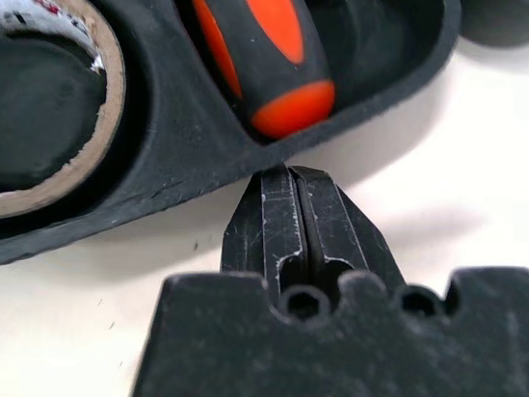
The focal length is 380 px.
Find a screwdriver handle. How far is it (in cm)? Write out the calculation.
Pixel: (256, 30)
Opposite edges: (208, 44), (306, 5)
Size in the image = √((306 − 208)² + (44 − 5)²) = 105 px
Real size ≈ 2.6 cm
Depth = focal length × real size ÷ size in the image = 380 × 2.6 ÷ 105 = 9.4 cm
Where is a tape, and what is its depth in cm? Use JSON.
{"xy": [15, 90], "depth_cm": 10.5}
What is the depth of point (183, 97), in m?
0.095
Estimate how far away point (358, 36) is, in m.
0.121
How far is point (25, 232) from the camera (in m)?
0.088
